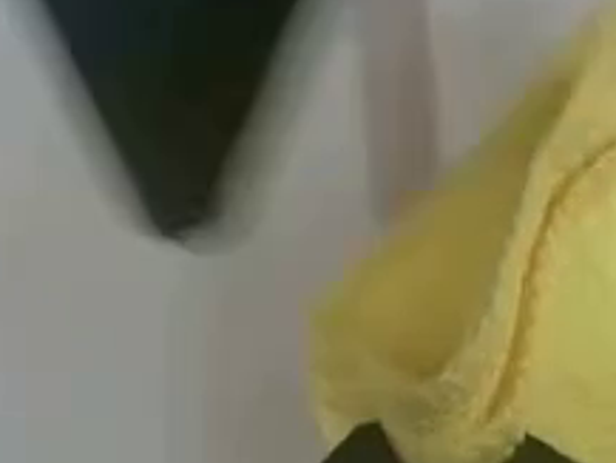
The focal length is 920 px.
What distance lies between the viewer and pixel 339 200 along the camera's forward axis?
0.161 m

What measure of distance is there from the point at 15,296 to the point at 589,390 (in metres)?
0.097

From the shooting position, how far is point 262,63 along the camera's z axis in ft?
0.335

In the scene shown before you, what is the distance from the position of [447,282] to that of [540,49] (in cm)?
7.0

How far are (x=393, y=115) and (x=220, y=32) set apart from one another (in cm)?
7.5

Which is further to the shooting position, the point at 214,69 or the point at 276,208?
the point at 276,208

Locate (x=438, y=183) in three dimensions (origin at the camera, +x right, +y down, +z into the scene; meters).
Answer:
(0.023, -0.008, 0.161)

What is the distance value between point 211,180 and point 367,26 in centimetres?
7.8

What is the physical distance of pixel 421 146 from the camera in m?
0.165

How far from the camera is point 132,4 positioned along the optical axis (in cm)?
9.7

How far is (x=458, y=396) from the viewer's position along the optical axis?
0.106 m

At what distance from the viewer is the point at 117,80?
0.104 metres

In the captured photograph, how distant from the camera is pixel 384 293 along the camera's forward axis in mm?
127

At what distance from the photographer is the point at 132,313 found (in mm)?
155

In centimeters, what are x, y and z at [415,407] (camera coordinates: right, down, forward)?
(1.3, 2.1, 10.6)

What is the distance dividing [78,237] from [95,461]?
4.0cm

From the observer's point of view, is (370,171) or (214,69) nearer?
(214,69)

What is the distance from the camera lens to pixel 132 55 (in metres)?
0.101

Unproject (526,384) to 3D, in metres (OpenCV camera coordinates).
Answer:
(0.027, 0.019, 0.110)

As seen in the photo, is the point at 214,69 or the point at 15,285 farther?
the point at 15,285

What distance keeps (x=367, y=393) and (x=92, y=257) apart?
0.066m
